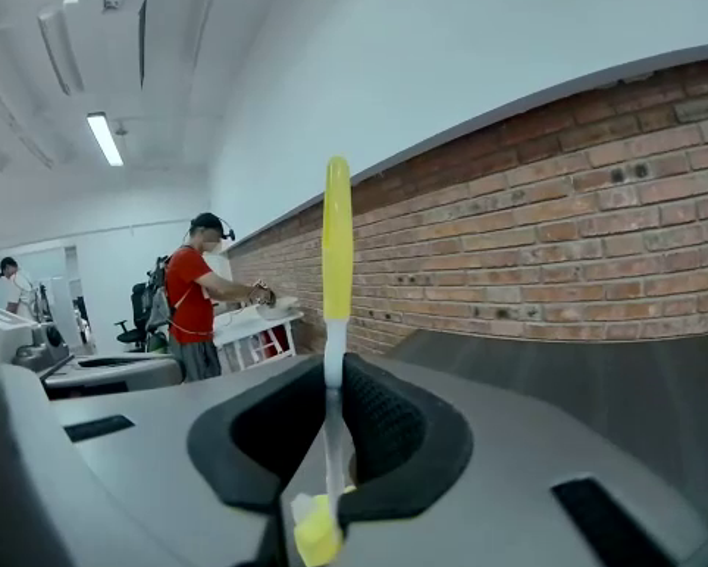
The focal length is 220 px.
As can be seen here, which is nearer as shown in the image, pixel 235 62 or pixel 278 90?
pixel 278 90

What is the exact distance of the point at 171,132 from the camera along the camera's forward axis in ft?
6.45

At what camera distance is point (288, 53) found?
2.807ft

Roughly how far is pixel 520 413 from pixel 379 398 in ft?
1.66

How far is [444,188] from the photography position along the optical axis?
692mm

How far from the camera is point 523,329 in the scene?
24.54 inches

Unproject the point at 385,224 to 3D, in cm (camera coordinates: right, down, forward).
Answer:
(13.8, -25.3, 92.2)

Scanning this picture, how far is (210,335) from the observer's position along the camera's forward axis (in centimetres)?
111.1

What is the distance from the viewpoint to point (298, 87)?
0.88 metres

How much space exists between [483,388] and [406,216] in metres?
0.64

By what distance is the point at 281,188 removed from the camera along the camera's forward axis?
1.25 m

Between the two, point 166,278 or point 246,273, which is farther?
point 246,273

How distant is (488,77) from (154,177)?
439.6 cm

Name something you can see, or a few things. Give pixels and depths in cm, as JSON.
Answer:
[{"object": "brush", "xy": [337, 216], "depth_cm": 10.2}]

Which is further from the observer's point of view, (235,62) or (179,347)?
(235,62)

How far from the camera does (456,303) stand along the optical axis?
783mm

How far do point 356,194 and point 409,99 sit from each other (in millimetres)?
514

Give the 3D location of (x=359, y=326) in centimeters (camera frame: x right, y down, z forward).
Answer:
(2.9, 24.0, 123.1)
